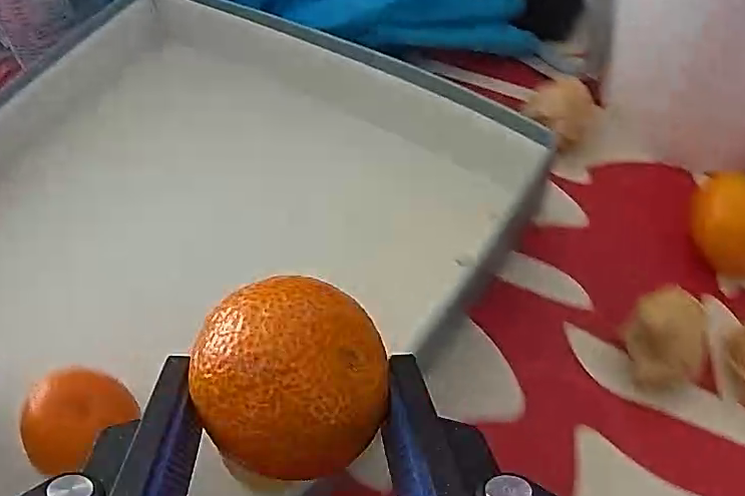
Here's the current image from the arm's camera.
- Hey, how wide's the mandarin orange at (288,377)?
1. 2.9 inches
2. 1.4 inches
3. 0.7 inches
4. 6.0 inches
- 2
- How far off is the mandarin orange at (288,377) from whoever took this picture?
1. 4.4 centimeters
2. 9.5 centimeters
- 2
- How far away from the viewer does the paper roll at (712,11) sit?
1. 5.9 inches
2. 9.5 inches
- 1
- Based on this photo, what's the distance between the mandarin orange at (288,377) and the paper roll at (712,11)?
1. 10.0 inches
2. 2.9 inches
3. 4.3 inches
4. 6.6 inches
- 4
